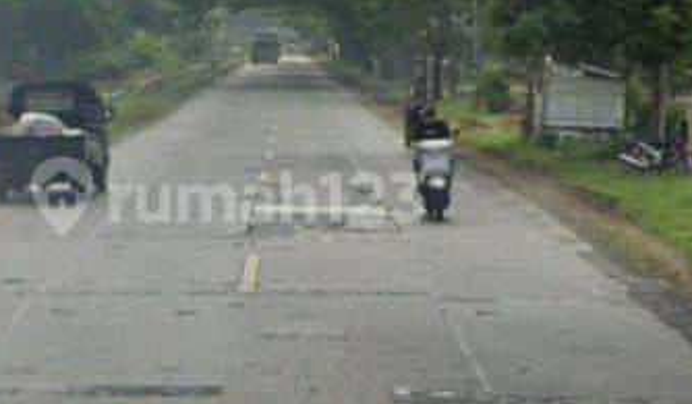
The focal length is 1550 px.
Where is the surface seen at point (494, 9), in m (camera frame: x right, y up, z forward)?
(2.92, 3.82, 31.03)

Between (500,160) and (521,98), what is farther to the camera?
(521,98)

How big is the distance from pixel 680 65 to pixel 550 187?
4122mm

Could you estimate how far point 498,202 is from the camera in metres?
25.5

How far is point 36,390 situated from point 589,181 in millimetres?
18497

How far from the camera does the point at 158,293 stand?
15.1 m

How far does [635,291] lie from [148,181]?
531 inches

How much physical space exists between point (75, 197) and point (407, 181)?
6.85 metres

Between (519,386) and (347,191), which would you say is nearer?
(519,386)

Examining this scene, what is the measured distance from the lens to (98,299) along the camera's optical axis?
48.4 feet

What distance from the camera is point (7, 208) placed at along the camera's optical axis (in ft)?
76.6

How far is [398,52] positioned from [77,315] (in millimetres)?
66937

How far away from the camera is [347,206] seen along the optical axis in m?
23.8

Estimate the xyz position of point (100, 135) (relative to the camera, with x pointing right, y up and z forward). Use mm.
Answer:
(-4172, 1129, 26161)

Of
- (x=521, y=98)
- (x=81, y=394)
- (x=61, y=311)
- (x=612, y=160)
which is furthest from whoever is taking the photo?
(x=521, y=98)

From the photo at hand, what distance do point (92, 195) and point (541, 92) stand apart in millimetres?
13654

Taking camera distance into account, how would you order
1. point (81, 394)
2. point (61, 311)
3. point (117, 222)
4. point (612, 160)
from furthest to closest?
point (612, 160) → point (117, 222) → point (61, 311) → point (81, 394)

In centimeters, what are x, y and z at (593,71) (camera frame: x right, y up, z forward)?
(528, 279, 3368)

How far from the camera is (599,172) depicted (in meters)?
29.3

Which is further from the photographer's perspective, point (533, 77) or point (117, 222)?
point (533, 77)

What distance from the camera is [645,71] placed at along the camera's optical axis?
33.7 metres

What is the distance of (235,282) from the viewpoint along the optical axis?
15.9 meters

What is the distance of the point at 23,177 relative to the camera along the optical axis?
23.8 meters
